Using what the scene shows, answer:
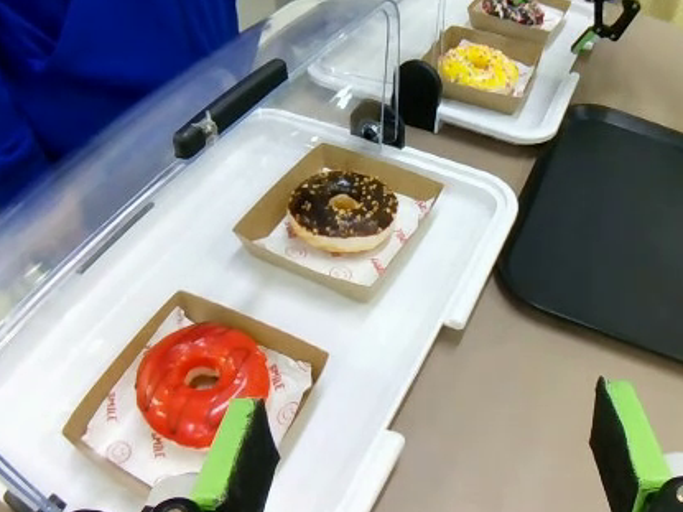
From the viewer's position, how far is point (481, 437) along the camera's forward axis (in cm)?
39.2

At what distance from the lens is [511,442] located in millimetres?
388

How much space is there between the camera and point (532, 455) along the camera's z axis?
38.0cm

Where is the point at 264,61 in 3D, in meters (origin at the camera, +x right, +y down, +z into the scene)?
(-0.050, -0.122, 0.361)

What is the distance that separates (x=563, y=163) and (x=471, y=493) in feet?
1.208

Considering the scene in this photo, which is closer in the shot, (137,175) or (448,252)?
(137,175)

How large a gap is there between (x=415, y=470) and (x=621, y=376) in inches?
6.94

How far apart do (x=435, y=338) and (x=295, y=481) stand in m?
0.153

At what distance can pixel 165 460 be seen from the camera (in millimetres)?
372

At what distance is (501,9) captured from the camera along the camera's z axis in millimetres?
776

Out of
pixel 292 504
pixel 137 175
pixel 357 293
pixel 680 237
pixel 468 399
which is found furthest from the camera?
pixel 680 237

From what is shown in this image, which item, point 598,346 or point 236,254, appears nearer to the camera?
point 598,346

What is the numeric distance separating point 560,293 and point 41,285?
0.391 meters

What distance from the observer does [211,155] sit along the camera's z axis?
1.947ft

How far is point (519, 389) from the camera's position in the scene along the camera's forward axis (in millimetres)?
415

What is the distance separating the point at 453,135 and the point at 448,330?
255 millimetres

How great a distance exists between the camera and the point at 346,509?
341 millimetres

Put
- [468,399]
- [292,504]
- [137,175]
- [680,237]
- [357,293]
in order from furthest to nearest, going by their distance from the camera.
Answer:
[680,237] > [357,293] > [468,399] > [292,504] > [137,175]

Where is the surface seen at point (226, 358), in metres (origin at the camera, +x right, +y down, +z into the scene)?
(-0.078, 0.068, 0.392)

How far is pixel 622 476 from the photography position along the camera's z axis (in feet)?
0.340

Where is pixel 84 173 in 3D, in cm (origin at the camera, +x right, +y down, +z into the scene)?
(-14.2, -4.4, 30.8)

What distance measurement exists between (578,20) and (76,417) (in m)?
0.838

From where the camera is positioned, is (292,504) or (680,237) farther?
(680,237)
